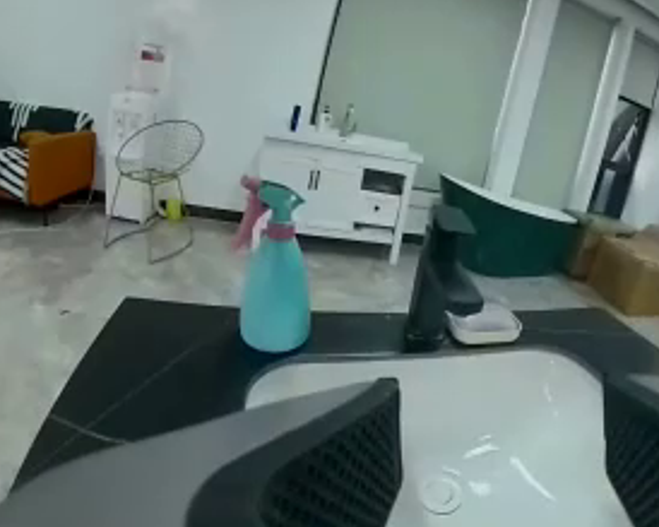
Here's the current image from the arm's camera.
(1) What's the depth to point (345,70) (m)? Leave out the unit.
Solution: 2.57
(2) So is point (287,287) further from the camera than 0.8 metres, would you say?
Solution: No
(3) Is point (359,198) nearer to the point the photo was taken from than point (246,167)?
Solution: Yes
(4) Give me the depth of point (215,200). Report lengths in m. Leave out the unit.
Solution: 2.85
